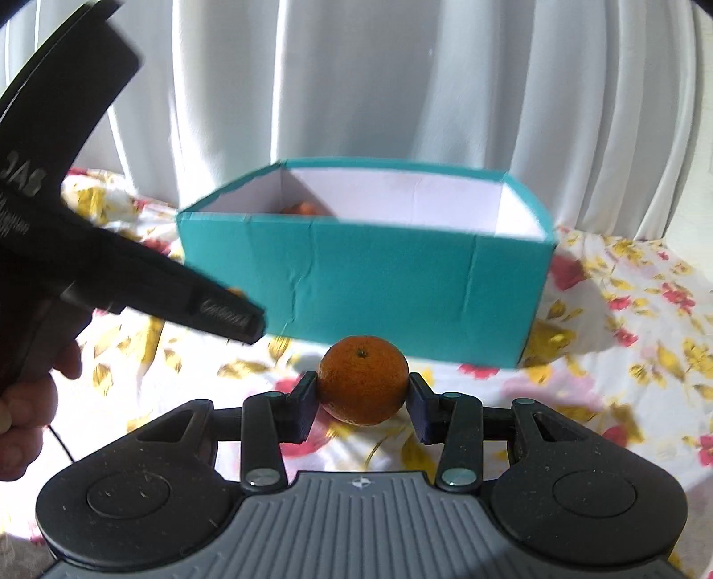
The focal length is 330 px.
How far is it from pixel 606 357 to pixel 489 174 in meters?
0.237

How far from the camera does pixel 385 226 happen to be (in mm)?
198

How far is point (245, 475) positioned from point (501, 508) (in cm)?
4.8

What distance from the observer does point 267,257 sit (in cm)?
23.1

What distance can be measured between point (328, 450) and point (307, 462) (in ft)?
0.051

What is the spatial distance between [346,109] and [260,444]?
0.445 metres

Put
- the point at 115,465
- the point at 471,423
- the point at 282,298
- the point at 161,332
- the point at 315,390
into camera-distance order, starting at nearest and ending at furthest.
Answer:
the point at 115,465
the point at 471,423
the point at 315,390
the point at 282,298
the point at 161,332

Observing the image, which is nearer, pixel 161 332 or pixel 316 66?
pixel 161 332

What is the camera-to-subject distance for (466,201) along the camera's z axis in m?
0.371

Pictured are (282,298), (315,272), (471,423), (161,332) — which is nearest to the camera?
(471,423)

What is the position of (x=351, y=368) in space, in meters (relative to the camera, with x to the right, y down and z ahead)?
(-0.003, 0.025, 0.120)

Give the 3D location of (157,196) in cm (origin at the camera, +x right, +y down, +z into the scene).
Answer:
(-36.3, -18.6, 49.3)

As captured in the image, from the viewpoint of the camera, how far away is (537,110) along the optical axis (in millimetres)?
372

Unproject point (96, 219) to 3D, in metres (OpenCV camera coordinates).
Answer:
(-0.423, -0.129, 0.394)

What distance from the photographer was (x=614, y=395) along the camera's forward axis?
0.676 feet

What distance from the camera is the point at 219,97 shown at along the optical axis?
14.79 inches

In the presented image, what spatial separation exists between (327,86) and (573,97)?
35.7cm

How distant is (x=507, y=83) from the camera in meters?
0.358

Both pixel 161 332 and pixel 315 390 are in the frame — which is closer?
pixel 315 390

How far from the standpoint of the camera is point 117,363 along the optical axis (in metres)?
0.244

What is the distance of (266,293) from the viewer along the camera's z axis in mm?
251

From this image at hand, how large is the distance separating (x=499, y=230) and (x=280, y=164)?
0.287 metres

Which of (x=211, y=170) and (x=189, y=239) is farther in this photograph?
(x=211, y=170)
